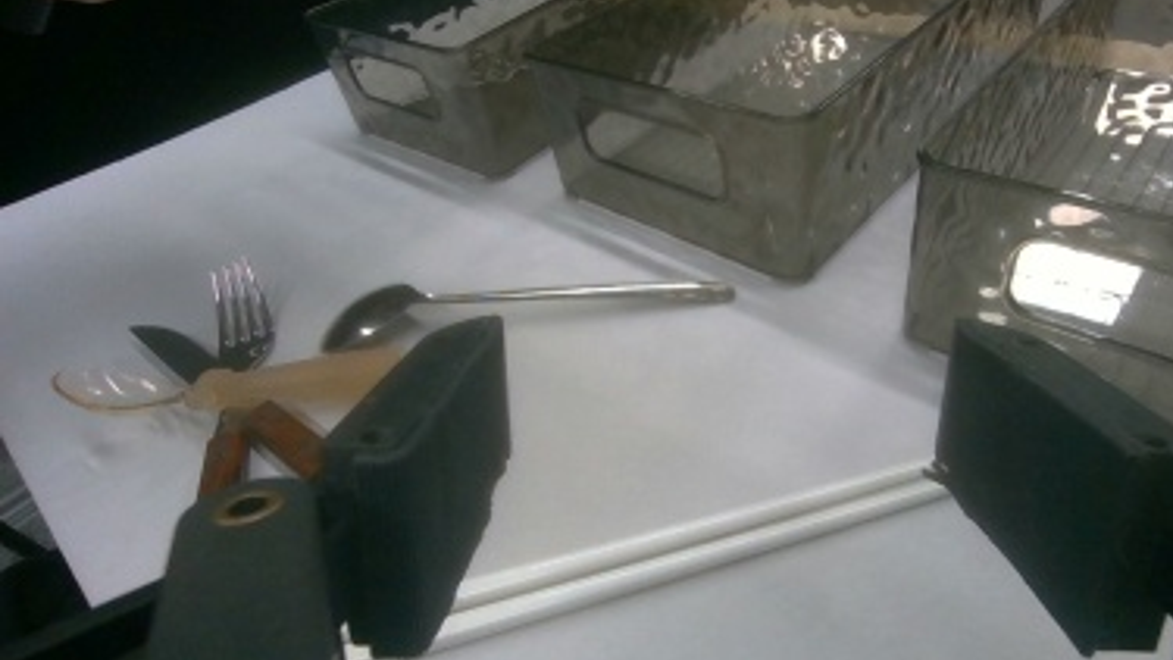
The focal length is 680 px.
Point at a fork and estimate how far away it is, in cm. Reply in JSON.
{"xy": [245, 333], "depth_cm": 30.7}
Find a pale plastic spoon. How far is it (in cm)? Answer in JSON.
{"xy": [330, 380], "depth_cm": 25.8}
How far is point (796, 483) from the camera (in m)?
0.217
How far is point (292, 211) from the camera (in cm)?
38.8
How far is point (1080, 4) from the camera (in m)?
0.296
